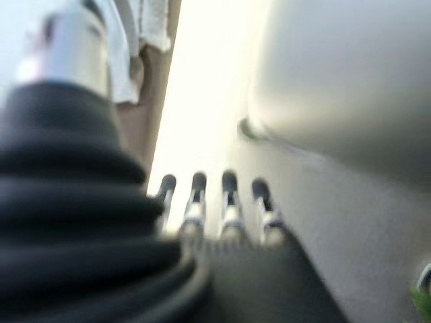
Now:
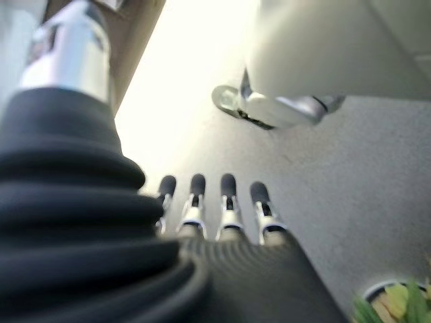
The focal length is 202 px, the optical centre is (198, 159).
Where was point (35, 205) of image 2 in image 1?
on the gripper
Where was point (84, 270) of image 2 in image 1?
on the gripper
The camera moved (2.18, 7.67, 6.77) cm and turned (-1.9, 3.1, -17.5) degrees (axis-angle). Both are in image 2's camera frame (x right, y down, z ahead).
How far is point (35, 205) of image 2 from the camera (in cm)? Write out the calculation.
Same point in image 1: it moves with the camera, so can't triangulate
Estimated depth: about 4.5 cm
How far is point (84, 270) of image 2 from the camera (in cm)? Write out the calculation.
Same point in image 1: it moves with the camera, so can't triangulate
Estimated depth: about 4.8 cm
